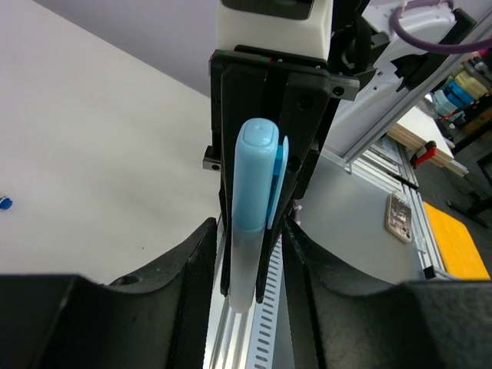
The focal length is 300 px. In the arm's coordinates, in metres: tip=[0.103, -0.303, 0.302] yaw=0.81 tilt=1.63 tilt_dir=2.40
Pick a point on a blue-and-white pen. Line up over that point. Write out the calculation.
Blue-and-white pen: at (260, 159)
Where the gripper would land: (231, 241)
Gap right in the picture ≈ -0.020 m (as if seen from straight overhead; perspective puts the point's pixel right of the landing spot)
Gap up in the picture ≈ -0.014 m (as if seen from straight overhead; perspective puts the point's pixel above the landing spot)
Picture right, in the arm's axes = (cos(yaw), sin(yaw)) = (cos(0.81), sin(0.81)) = (0.689, 0.724)
Picture up, in the arm's axes = (-sin(yaw), cos(yaw)) = (-0.724, 0.689)
Move = gap right · picture right + gap up · picture up = -0.020 · (0.689, 0.724) + (-0.014) · (-0.724, 0.689) = (-0.004, -0.024) m
New position = tip + move = (0.103, -0.303) + (-0.004, -0.024) = (0.099, -0.327) m
Distance to move = √((-0.004)² + (-0.024)²) = 0.024 m
Already lined up (within 0.02 m)? 0.024 ≥ 0.02, so no
